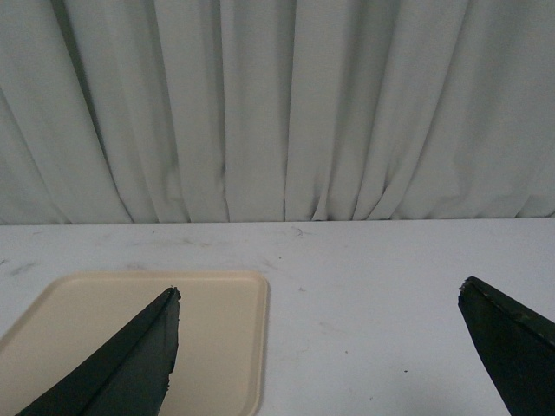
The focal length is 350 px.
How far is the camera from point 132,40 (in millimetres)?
442

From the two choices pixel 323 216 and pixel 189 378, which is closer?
pixel 189 378

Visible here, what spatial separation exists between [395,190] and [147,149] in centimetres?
40.8

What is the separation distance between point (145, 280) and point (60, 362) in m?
0.147

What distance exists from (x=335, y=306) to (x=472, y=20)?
408mm

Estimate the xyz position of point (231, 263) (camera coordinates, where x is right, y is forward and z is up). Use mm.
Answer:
(-73, 542, -80)

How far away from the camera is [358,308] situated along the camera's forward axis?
1.485ft

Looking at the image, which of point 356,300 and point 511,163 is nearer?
point 356,300

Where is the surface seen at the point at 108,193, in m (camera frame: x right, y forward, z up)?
(-0.296, 0.601, 0.032)

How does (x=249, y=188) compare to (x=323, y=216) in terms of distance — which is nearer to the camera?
(x=249, y=188)

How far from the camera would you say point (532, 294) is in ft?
1.538

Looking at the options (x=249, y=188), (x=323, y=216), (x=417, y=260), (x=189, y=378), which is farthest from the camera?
(x=323, y=216)

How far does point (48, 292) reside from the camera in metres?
0.483

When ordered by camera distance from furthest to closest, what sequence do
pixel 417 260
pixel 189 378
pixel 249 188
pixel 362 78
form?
pixel 249 188, pixel 417 260, pixel 362 78, pixel 189 378

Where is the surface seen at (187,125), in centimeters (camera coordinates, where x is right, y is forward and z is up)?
(-13.4, 51.1, 12.9)

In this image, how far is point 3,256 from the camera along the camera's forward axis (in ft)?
1.875

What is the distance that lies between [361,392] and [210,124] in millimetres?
401

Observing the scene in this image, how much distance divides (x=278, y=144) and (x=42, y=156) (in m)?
0.379

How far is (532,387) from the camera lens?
0.248ft

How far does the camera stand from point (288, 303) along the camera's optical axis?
463 mm

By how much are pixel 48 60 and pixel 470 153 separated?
629 mm

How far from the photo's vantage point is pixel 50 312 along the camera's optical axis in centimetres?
45.3

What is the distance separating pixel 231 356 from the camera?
1.270ft
